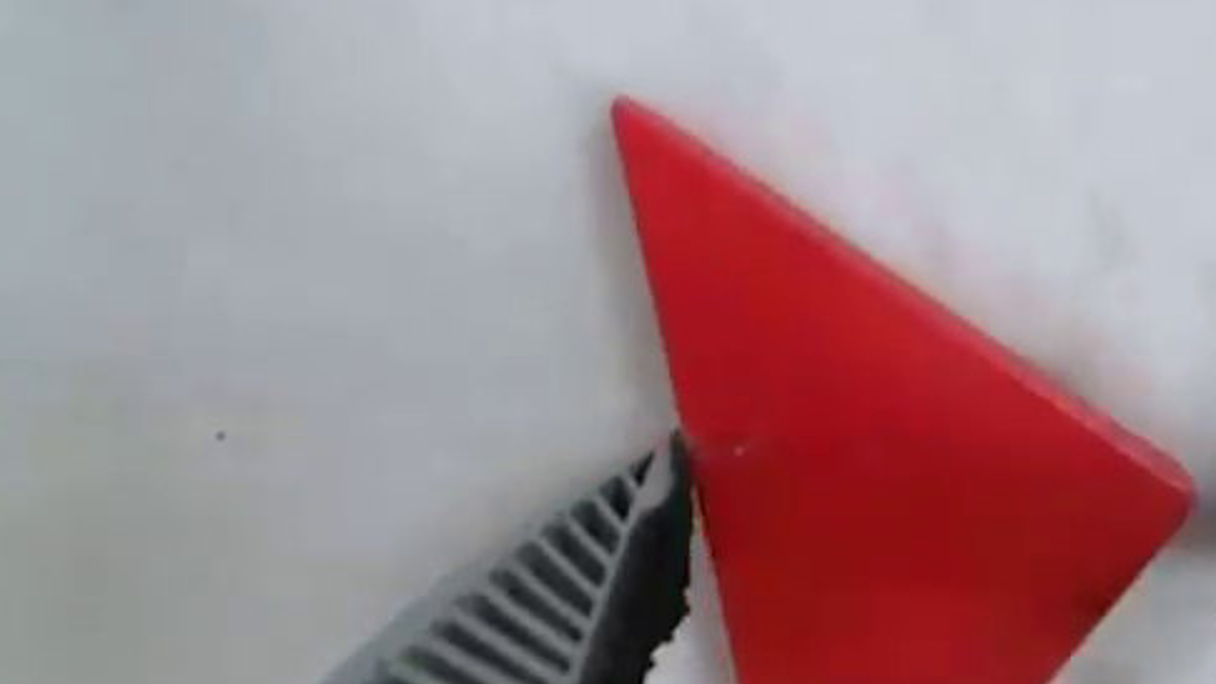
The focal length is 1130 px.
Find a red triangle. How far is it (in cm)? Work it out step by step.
Location: (926, 519)
Edge pixels: (699, 499), (1091, 413)
Apparent size = √((1091 − 699)² + (499 − 413)²) = 401 px
Real size ≈ 4.3 cm
Distance = focal length × real size / apparent size = 1130 × 4.3 / 401 = 12.1 cm
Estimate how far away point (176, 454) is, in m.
0.132
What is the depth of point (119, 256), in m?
0.127
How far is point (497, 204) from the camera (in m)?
0.124
